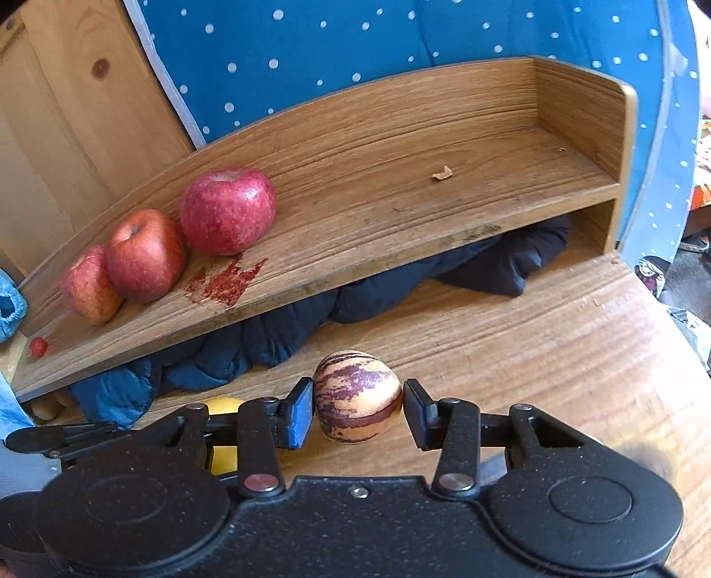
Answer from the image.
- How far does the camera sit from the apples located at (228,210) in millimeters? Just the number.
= 189
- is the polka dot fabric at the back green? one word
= No
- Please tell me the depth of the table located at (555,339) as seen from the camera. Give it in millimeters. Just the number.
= 189
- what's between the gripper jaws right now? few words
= a round cream and purple striped fruit
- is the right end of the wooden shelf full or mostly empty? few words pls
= mostly empty, just a small scrap
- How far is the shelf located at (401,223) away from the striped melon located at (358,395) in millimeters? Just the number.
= 111
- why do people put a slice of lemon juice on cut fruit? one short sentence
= The acid in lemon juice slows the cut fruit from turning brown.
